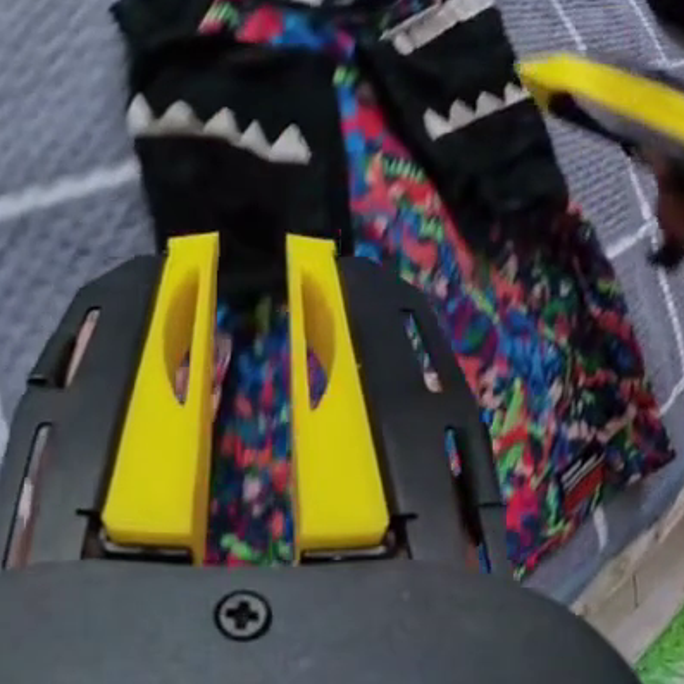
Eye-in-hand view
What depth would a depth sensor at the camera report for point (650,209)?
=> About 0.398m
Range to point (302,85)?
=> About 0.249m
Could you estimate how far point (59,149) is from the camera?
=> About 0.205m
